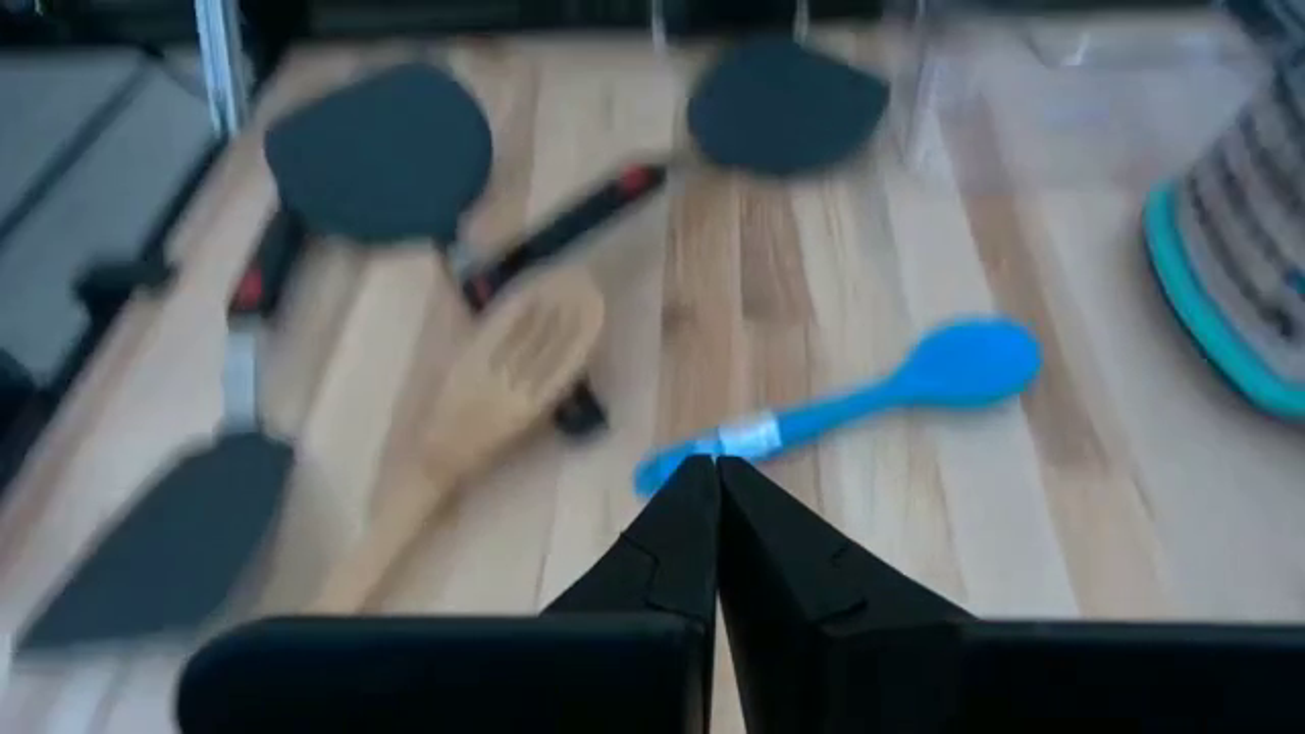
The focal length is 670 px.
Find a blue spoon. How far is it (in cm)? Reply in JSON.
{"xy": [859, 404], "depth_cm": 30.5}
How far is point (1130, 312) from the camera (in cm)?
33.6
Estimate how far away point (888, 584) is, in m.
0.063
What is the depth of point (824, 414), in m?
0.304
